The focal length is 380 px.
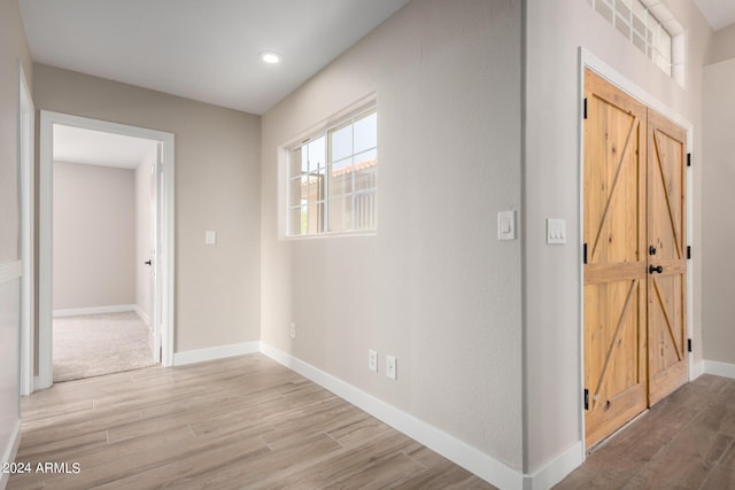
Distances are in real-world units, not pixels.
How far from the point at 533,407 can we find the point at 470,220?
87cm

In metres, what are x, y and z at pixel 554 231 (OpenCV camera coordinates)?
(0.85, -0.06, 1.72)

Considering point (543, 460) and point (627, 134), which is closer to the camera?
point (543, 460)

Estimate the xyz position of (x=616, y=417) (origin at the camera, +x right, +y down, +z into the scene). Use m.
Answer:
(1.43, 0.99, 2.16)

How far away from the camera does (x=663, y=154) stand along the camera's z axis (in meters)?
2.65

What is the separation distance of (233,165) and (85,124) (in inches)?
47.9

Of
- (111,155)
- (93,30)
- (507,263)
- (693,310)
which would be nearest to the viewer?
(507,263)

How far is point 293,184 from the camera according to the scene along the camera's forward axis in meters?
3.63

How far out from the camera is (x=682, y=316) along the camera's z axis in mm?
2926

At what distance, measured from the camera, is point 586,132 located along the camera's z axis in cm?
194

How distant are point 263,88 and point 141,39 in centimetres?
98

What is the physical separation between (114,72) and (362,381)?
3.14 m

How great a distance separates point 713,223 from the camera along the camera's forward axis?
3094 mm

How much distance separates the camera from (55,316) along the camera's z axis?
19.5ft

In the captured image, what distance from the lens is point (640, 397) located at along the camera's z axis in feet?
7.79

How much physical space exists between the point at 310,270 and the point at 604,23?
250 cm

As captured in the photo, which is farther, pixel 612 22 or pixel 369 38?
pixel 369 38

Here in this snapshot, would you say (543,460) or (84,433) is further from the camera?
(84,433)

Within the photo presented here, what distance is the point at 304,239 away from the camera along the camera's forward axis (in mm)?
3207

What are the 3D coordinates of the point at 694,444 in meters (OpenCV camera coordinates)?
(1.76, 1.08, 2.03)

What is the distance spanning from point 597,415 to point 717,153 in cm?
256

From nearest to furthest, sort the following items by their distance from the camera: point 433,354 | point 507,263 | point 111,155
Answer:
point 507,263
point 433,354
point 111,155

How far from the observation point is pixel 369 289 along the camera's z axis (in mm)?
2492
